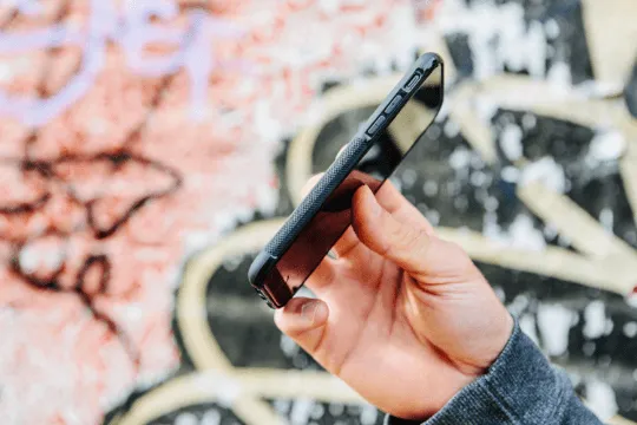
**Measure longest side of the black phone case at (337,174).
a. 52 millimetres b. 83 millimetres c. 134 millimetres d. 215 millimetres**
c. 134 millimetres

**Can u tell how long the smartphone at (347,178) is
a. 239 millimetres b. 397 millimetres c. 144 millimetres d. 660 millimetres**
c. 144 millimetres

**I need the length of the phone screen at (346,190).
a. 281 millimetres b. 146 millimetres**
b. 146 millimetres

